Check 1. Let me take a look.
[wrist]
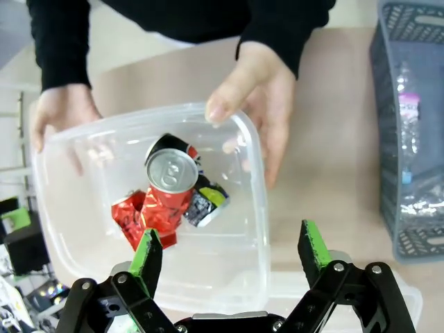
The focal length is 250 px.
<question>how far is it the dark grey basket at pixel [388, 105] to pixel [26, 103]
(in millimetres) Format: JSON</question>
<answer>{"result_mm": 2839}</answer>
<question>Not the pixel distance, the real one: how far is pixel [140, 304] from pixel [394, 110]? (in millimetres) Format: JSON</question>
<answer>{"result_mm": 278}</answer>
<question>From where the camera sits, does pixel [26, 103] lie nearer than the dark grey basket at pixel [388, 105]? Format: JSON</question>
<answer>{"result": false}</answer>
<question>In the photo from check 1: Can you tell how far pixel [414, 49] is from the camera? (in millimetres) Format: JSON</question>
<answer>{"result_mm": 274}</answer>
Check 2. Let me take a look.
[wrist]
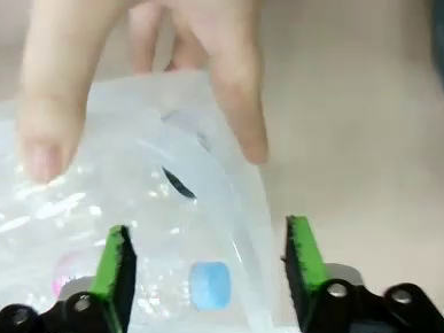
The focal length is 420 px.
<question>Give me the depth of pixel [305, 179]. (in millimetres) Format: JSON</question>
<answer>{"result_mm": 361}</answer>
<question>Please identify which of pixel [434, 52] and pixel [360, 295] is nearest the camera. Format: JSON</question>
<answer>{"result": "pixel [360, 295]"}</answer>
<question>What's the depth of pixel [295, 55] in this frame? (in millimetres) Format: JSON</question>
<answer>{"result_mm": 303}</answer>
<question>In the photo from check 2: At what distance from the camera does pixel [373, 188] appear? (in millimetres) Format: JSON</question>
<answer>{"result_mm": 350}</answer>
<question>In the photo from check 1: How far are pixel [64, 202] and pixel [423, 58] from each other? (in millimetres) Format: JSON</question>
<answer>{"result_mm": 603}</answer>
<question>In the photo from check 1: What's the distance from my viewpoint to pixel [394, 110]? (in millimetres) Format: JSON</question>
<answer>{"result_mm": 218}</answer>
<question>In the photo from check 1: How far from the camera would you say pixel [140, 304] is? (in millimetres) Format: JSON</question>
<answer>{"result_mm": 79}</answer>
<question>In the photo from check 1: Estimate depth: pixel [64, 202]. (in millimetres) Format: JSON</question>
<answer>{"result_mm": 335}</answer>
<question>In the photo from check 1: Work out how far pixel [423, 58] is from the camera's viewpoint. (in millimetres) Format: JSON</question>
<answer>{"result_mm": 271}</answer>
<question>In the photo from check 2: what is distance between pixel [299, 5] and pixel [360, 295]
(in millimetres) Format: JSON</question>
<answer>{"result_mm": 229}</answer>
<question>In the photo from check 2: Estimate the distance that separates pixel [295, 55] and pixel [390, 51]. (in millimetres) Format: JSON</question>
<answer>{"result_mm": 72}</answer>
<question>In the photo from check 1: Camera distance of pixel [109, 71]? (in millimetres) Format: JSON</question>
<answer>{"result_mm": 469}</answer>
